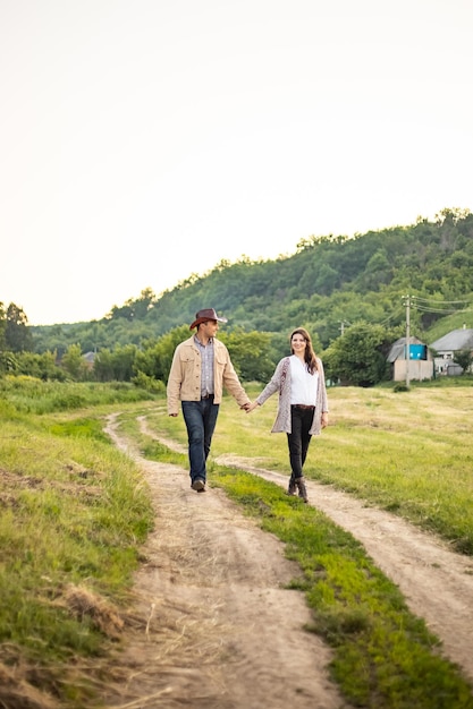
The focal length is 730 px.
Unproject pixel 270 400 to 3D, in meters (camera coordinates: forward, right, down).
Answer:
(55.22, 2.58, 3.48)

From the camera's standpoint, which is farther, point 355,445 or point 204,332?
point 355,445

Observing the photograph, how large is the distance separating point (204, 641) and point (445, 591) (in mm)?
2515

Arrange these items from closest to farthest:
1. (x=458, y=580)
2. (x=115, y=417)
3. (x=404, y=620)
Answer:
1. (x=404, y=620)
2. (x=458, y=580)
3. (x=115, y=417)

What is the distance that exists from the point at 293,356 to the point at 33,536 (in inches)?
220

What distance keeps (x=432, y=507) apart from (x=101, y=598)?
6.21 metres

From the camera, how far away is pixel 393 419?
109 ft

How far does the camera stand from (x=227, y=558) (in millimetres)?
7266

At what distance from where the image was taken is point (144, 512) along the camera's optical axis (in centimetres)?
927

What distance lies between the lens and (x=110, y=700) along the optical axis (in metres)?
4.23

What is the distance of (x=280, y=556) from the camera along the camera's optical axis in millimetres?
7352

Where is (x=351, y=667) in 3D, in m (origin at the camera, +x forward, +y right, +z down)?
(4.66, 0.73, 2.01)

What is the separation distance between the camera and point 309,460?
55.5ft

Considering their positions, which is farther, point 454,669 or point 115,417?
point 115,417

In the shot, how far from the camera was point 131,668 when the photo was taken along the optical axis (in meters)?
4.66

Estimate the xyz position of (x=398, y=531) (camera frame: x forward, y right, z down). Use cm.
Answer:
(914, 204, 223)

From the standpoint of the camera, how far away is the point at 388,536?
28.9 feet

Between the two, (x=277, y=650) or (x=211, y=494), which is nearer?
(x=277, y=650)

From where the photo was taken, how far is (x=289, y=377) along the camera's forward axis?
11.2 m

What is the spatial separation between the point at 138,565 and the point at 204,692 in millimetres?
2771

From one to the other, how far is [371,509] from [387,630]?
18.7ft

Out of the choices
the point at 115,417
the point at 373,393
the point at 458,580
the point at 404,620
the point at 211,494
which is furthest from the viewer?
the point at 373,393

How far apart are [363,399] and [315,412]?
127 feet
